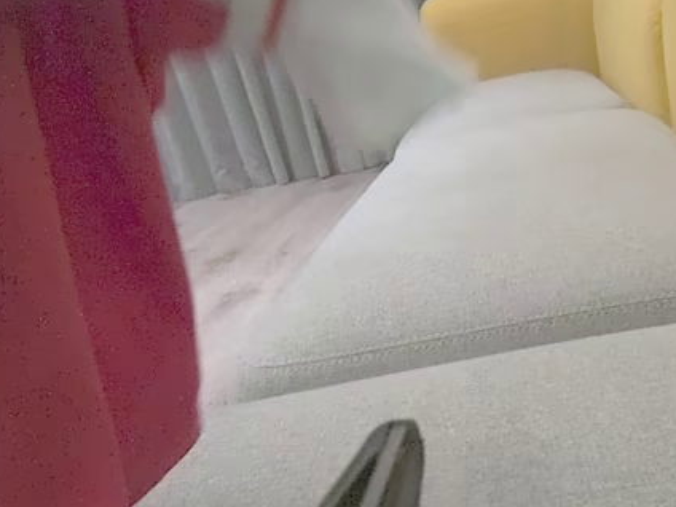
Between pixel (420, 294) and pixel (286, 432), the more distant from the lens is pixel (420, 294).
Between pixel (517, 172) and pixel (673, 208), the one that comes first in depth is pixel (673, 208).
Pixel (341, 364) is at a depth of 671 millimetres.
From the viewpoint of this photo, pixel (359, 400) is 458 millimetres away.
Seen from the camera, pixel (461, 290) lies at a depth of 690 millimetres.
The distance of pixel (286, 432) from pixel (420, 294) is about 291 millimetres.
